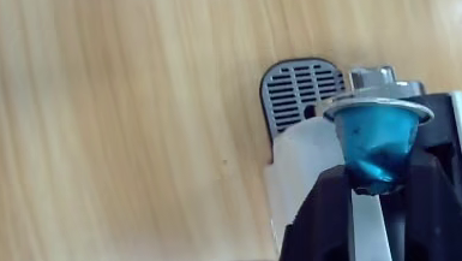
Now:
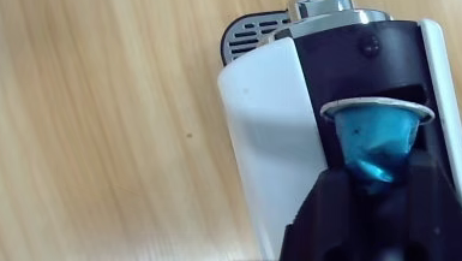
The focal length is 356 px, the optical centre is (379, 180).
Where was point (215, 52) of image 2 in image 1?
[252, 91]
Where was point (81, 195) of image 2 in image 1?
[124, 214]
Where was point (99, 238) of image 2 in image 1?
[137, 255]
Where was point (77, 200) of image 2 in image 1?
[120, 219]
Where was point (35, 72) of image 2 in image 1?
[90, 103]
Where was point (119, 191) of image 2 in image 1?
[159, 212]
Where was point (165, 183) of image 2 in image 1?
[200, 205]
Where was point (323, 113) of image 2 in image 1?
moved
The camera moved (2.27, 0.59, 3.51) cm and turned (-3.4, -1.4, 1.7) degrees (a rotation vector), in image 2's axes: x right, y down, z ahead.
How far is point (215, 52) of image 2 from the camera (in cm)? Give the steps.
Same point in image 1: (252, 91)
Lens distortion: small
Without the rotation = (252, 91) rotated by (3.4, 1.4, -1.7) degrees = (257, 73)
Shift in x = 257 - 215 = 42 px
Pixels from centre = 257 - 379 = -122 px
Depth = (focal length × move right - pixels from centre × move ahead) / shift = (356 × 2.27 - (-122) × 3.51) / 42 = (808.12 - (-428.22)) / 42 = 1236.34 / 42 = 29.4 cm
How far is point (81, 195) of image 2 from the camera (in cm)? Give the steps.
Same point in image 1: (124, 214)
Lens distortion: small
Without the rotation = (124, 214) rotated by (3.4, 1.4, -1.7) degrees = (139, 200)
Shift in x = 139 - 81 = 58 px
Pixels from centre = 139 - 379 = -240 px
Depth = (focal length × move right - pixels from centre × move ahead) / shift = (356 × 2.27 - (-240) × 3.51) / 58 = (808.12 - (-842.4)) / 58 = 1650.52 / 58 = 28.5 cm
